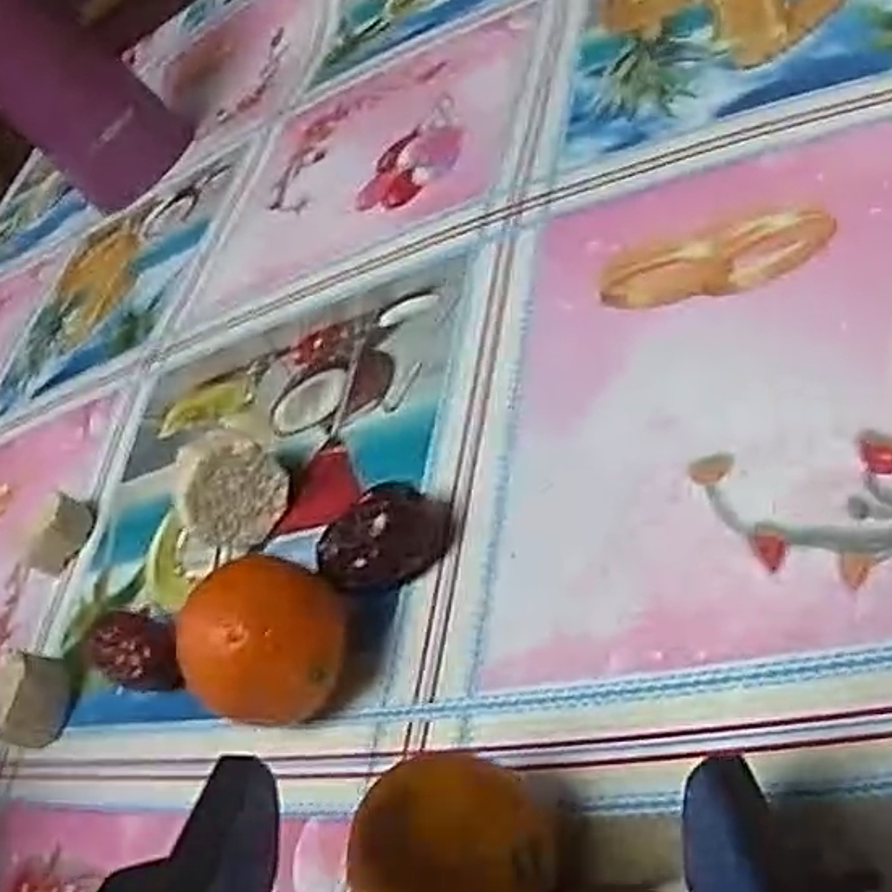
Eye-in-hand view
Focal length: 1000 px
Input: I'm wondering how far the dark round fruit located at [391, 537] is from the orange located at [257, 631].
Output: roughly 3.2 cm
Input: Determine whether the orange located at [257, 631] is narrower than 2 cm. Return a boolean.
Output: false
